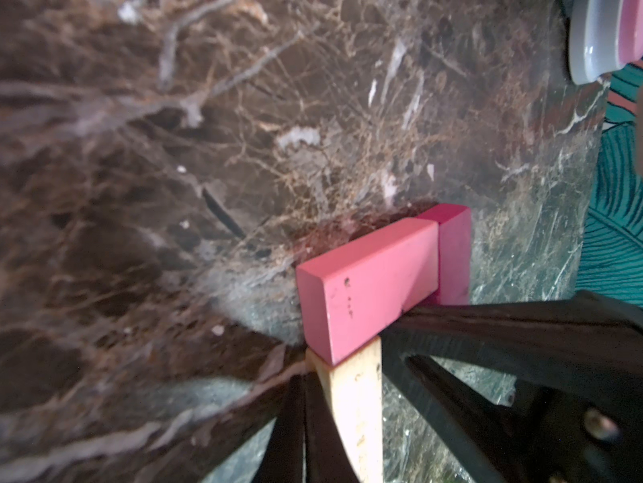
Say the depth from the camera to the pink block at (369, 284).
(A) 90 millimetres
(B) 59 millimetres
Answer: A
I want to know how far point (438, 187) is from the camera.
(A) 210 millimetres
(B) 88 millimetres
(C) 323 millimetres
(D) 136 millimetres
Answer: D
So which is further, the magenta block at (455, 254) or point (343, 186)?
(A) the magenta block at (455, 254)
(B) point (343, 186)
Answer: A
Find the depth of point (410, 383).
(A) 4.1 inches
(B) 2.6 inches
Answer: A
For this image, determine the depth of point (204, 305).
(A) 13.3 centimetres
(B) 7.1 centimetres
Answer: B
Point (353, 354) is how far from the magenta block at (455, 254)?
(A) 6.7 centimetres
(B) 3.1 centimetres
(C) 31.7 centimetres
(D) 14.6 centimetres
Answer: A
